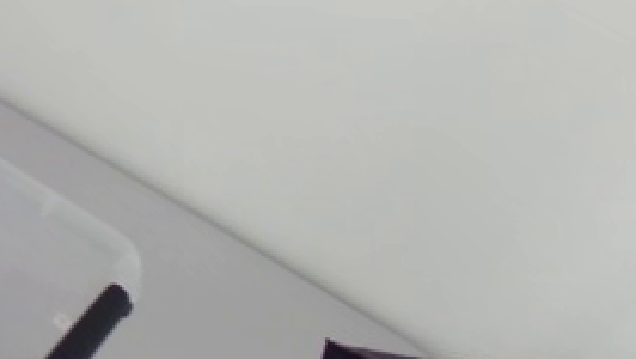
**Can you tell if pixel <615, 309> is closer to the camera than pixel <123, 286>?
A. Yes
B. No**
B. No

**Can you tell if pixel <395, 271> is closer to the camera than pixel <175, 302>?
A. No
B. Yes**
A. No

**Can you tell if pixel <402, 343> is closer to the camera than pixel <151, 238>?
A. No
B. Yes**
A. No

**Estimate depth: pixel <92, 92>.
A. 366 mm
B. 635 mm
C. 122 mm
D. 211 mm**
B. 635 mm

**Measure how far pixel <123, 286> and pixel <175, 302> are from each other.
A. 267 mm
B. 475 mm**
A. 267 mm

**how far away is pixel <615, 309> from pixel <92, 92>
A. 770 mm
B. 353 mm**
A. 770 mm

